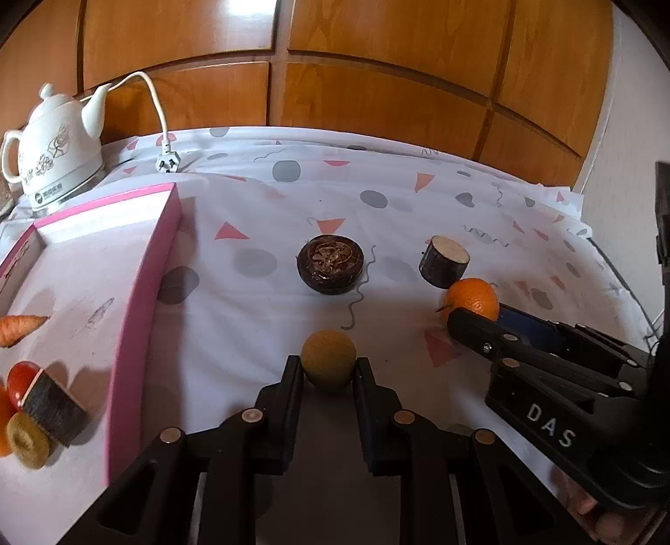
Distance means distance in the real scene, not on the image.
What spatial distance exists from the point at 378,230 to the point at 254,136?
257mm

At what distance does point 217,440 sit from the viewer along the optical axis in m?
0.059

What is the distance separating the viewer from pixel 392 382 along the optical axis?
12.5 cm

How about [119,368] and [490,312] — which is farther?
[490,312]

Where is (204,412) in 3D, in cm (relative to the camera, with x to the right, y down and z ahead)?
(-5.6, 6.0, 9.5)

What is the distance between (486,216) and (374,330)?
26.3cm

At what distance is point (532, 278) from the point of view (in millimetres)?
228

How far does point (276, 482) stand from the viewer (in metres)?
0.079

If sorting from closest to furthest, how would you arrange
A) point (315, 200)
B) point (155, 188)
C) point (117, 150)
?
point (155, 188)
point (315, 200)
point (117, 150)

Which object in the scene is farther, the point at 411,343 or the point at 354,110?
the point at 354,110

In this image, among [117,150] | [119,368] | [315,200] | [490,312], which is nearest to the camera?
[119,368]

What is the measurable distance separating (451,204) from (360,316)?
0.234 m

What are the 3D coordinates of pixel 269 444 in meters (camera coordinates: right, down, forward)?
(-0.019, 0.049, 0.065)

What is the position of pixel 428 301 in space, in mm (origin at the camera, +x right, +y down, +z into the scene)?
(64, 19, 177)

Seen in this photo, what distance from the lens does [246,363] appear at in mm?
118

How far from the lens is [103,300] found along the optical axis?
124 mm

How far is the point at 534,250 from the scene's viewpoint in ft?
0.919

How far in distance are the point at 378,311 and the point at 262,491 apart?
11.8 centimetres

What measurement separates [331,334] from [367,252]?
0.108 m

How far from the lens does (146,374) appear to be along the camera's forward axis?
0.100 metres

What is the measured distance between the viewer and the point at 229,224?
201 millimetres

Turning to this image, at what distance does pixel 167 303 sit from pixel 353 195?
0.695ft

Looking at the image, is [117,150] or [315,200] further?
[117,150]
